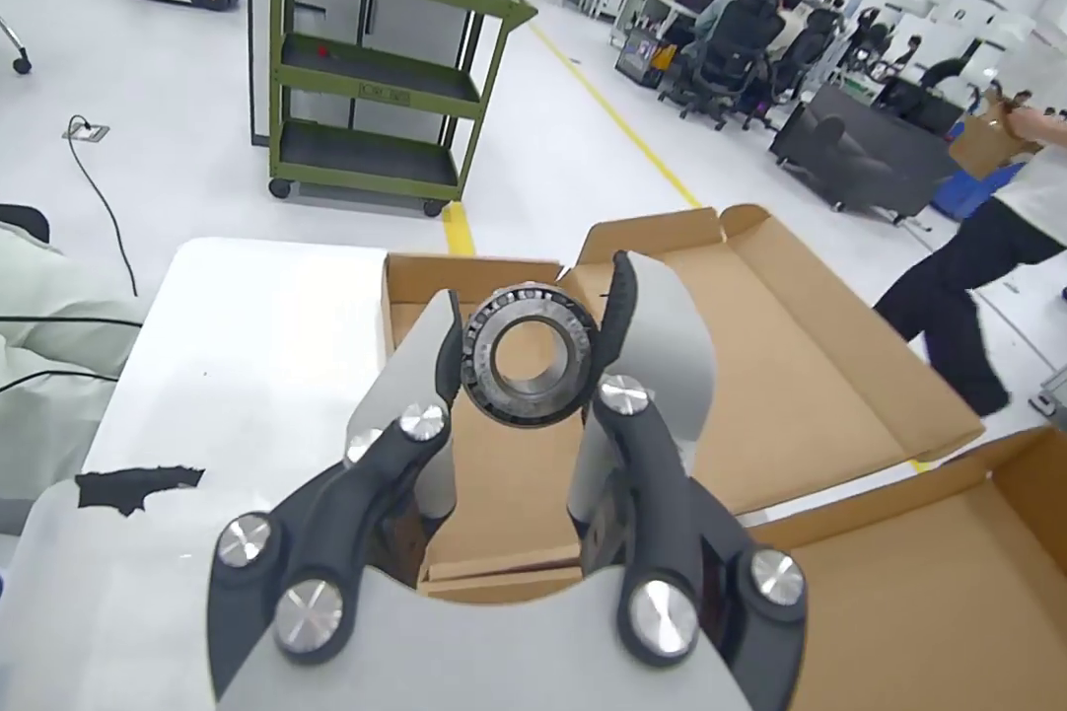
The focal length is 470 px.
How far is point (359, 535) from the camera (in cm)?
7.0
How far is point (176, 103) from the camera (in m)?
1.830
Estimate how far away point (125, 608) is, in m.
0.286
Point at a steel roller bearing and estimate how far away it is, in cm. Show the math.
Location: (537, 400)
Endpoints: (526, 427), (531, 283)
Size in the image = sqrt((531 - 526)**2 + (427 - 283)**2) = 144 px
Real size ~ 3.6 cm
Distance from the camera = focal length * real size / size in the image = 470 * 3.6 / 144 = 11.8 cm
